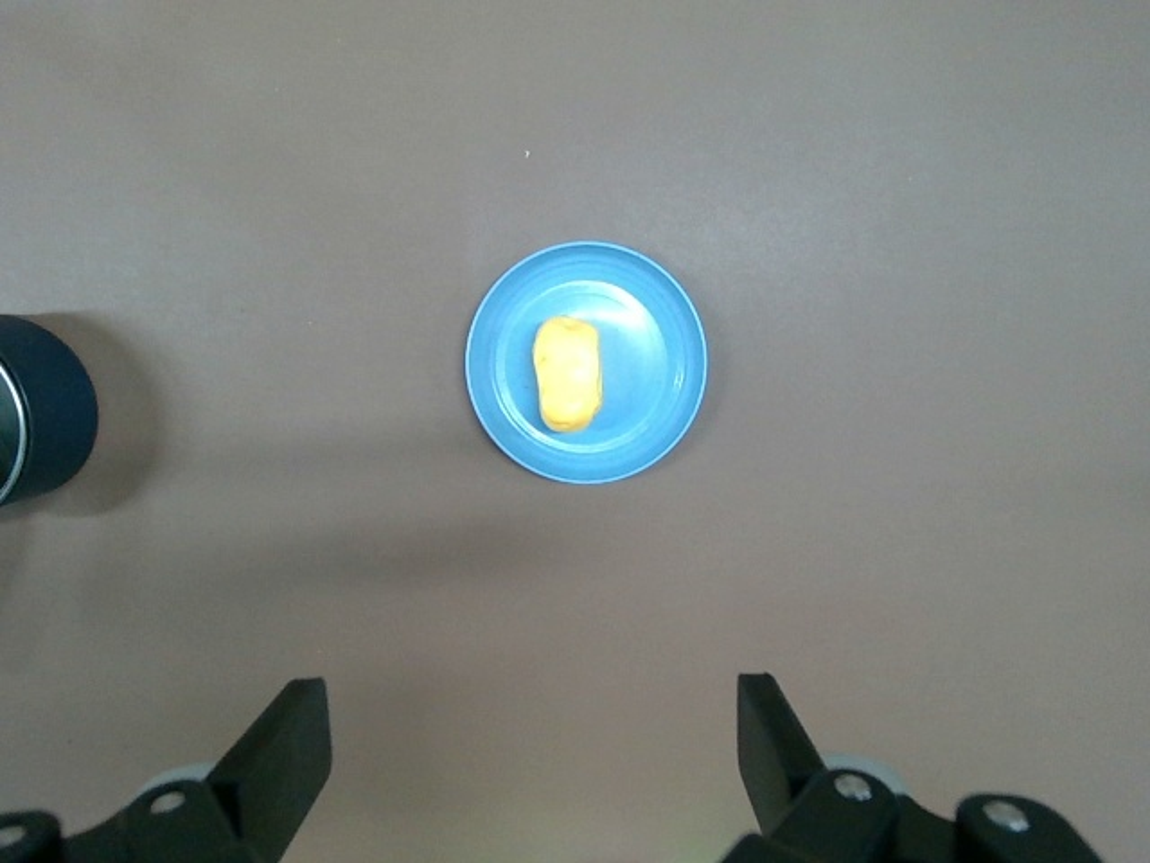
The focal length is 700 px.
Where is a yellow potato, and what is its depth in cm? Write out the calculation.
Position in the image: (568, 373)
Edge pixels: (563, 316), (572, 431)
Apparent size = sqrt((572 - 563)^2 + (431 - 316)^2) = 115 px
Physical size ≈ 9.1 cm
Distance = focal length * physical size / apparent size = 700 * 9.1 / 115 = 55.4 cm
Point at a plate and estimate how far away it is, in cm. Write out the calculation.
Position in the image: (608, 286)
Edge pixels: (466, 362), (707, 362)
Apparent size = 707 - 466 = 241 px
Physical size ≈ 19.8 cm
Distance = focal length * physical size / apparent size = 700 * 19.8 / 241 = 57.5 cm
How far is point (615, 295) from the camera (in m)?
0.578
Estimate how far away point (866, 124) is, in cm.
56.1
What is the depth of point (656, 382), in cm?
58.6
